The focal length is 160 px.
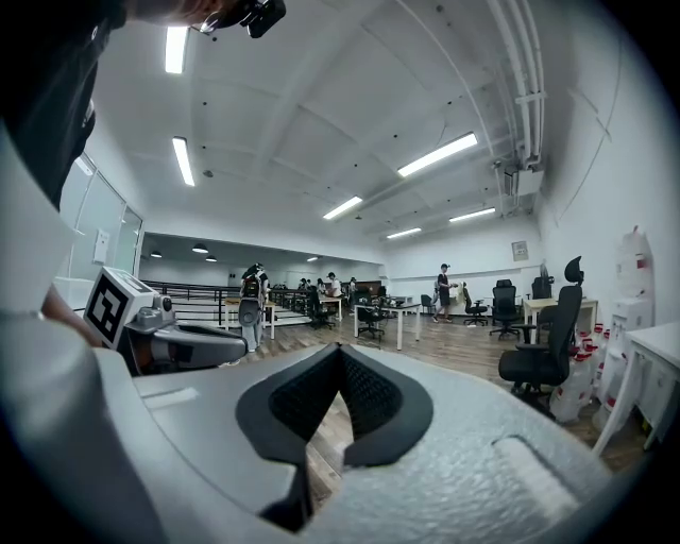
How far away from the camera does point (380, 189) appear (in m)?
3.829

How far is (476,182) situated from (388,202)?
2373 millimetres

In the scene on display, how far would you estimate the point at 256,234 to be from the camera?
3911mm

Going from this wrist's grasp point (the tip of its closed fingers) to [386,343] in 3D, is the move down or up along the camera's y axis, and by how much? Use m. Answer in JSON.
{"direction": "down", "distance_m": 1.432}

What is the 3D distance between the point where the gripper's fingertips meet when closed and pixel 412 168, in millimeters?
2710

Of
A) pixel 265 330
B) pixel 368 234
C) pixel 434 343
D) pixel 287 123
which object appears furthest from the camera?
pixel 368 234

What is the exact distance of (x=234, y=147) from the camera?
2352 mm

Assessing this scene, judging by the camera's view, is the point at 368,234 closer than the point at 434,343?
No

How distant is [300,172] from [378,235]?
4.224m

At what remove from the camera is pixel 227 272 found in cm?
499.5

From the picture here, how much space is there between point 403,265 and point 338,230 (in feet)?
10.130

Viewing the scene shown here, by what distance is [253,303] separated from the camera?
239.6cm

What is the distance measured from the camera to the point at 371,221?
5.557 m

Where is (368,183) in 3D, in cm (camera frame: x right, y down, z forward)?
(69.0, -210.1, 363.6)

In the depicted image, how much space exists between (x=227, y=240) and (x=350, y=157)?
3417 millimetres

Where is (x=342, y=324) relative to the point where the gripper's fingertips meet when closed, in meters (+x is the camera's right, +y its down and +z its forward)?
(0.081, 1.598, 4.429)

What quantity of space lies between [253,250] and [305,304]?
2803mm

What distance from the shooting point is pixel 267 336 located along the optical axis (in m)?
3.119

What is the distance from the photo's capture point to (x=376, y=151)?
8.709 ft

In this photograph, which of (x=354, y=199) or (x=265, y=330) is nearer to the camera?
(x=354, y=199)

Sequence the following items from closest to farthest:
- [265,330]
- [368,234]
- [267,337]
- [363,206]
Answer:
[267,337]
[265,330]
[363,206]
[368,234]

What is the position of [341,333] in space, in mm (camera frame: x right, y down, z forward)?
(35, 1557, 3682)

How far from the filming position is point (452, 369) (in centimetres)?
164.5

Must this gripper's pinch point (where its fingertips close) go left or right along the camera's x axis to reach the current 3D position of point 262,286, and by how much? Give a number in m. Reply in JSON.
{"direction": "left", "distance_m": 1.283}

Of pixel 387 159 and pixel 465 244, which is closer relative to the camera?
pixel 387 159

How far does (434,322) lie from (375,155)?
4753 millimetres

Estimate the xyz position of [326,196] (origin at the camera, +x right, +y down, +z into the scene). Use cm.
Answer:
(-37.3, -201.6, 420.7)
